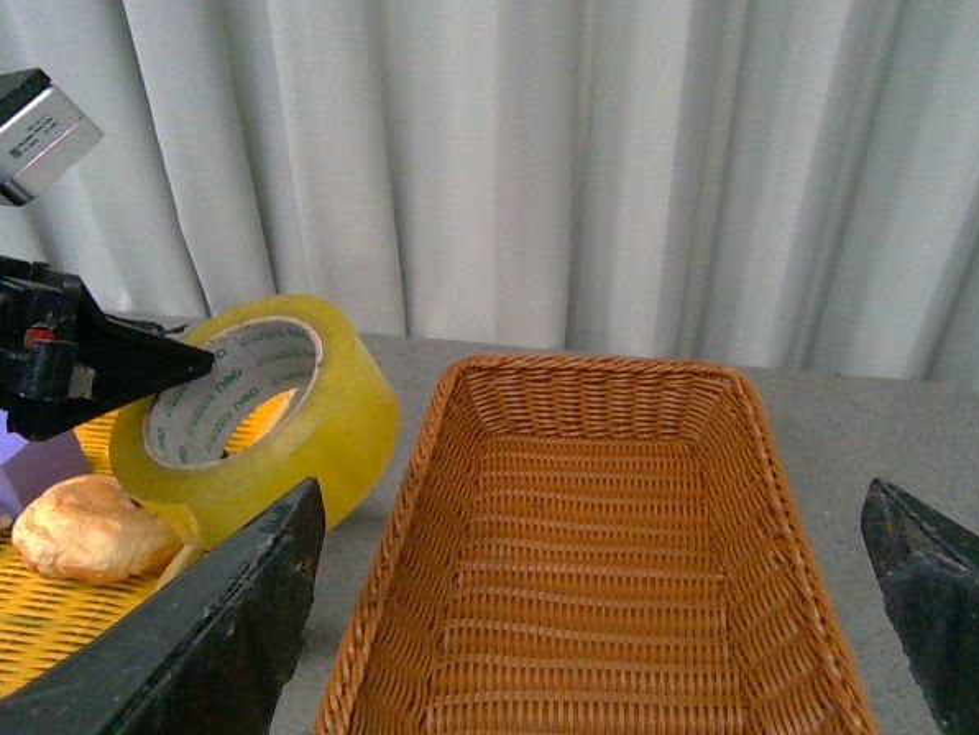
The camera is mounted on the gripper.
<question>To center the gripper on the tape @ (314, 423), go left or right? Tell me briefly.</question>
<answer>Should be left.</answer>
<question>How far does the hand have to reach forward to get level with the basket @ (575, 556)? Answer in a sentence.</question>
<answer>That'd be 228 mm.</answer>
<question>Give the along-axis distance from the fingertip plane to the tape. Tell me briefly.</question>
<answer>Looks like 142 mm.</answer>
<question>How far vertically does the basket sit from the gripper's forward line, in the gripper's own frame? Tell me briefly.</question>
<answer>Should be 264 mm down.</answer>
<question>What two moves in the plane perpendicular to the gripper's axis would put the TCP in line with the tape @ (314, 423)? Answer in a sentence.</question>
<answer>You'd move 96 mm left and 92 mm down.</answer>
